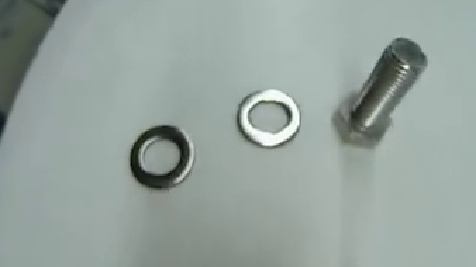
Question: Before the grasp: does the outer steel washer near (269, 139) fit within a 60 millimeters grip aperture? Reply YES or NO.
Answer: YES

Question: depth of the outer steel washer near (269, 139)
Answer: 157 millimeters

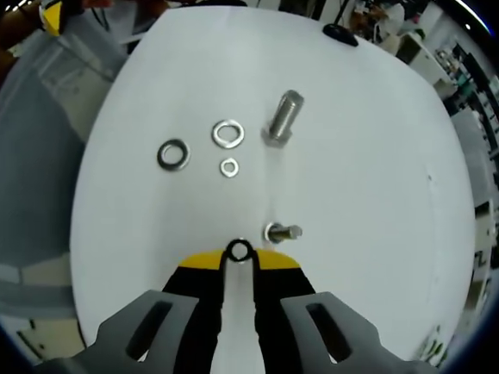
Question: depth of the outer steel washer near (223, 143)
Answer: 190 millimeters

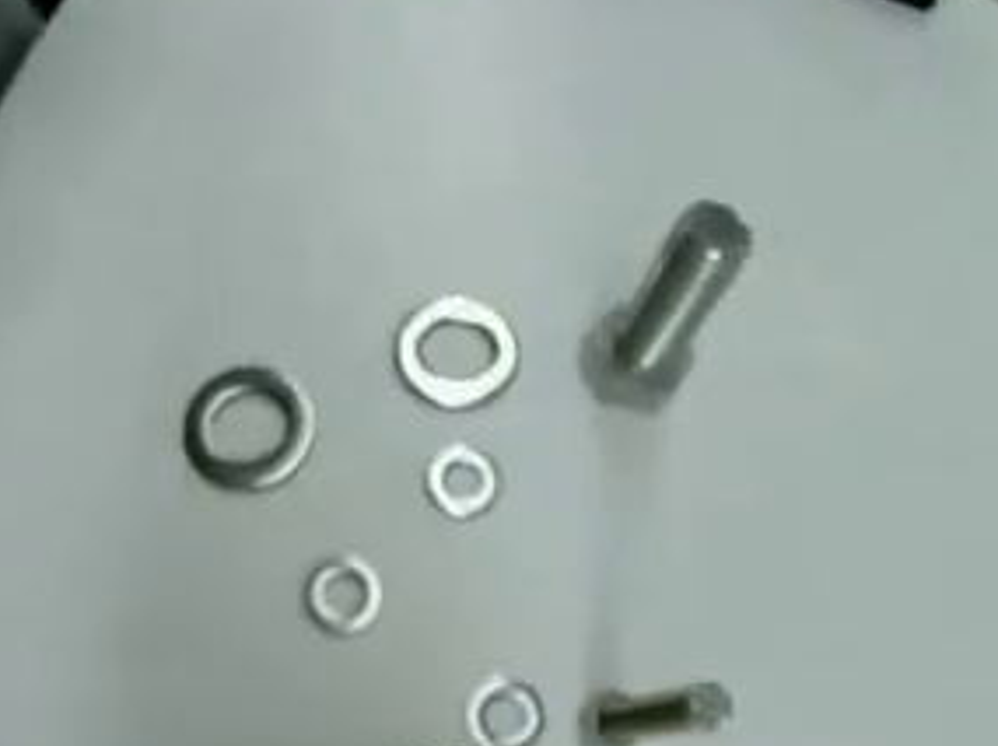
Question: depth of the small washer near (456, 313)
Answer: 215 millimeters

